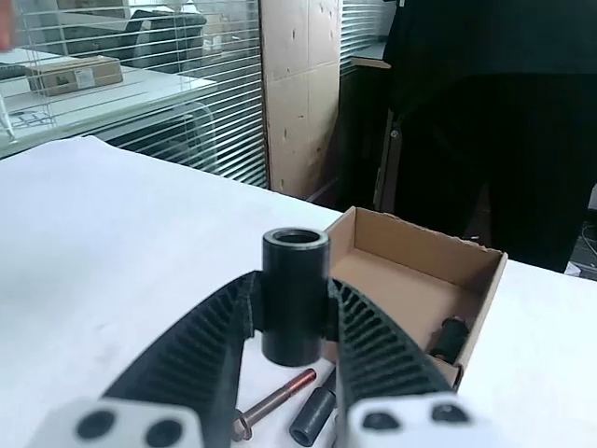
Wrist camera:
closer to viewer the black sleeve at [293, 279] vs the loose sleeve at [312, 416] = the black sleeve
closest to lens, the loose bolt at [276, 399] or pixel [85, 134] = the loose bolt at [276, 399]
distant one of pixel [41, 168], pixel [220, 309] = pixel [41, 168]
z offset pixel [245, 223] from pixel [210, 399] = 0.41 meters
